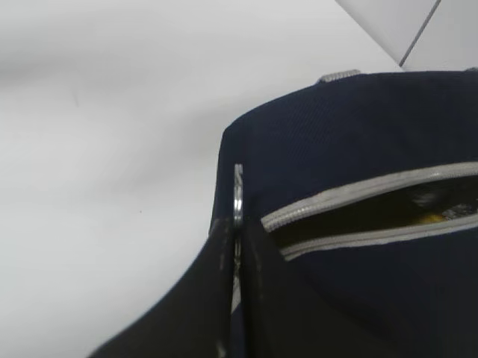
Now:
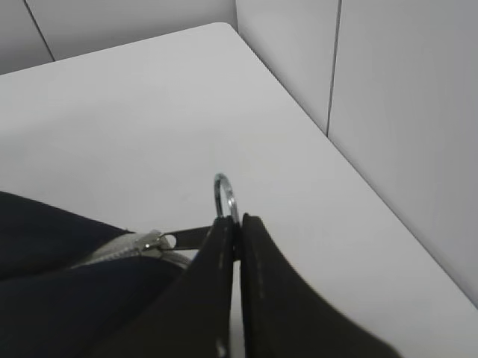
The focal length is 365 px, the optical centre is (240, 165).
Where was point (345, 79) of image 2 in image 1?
[441, 26]
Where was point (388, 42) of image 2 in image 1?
out of view
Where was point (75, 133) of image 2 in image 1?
[167, 48]
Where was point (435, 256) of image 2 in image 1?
out of view
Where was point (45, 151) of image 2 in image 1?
[145, 64]
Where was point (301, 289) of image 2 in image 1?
on the gripper
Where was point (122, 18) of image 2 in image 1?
out of view
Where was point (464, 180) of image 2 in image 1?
out of view
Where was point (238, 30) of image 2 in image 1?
out of view
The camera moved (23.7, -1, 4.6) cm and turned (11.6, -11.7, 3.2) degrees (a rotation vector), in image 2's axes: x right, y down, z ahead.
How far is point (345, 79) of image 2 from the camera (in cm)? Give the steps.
Match in image 1: (441, 26)
Lens distortion: small
Without the rotation = (441, 26) rotated by (-11.6, 11.7, -3.2) degrees = (528, 79)
Shift in x = 528 - 345 = 183 px
Pixels from centre = 528 - 240 = 288 px
Depth = (focal length × move right - pixels from centre × move ahead) / shift = (365 × 23.7 - 288 × 4.6) / 183 = (8650.5 - 1324.8) / 183 = 7325.7 / 183 = 40.0 cm
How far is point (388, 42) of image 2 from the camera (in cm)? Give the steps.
Match in image 1: out of view, so can't triangulate
Depth ≈ 32.1 cm
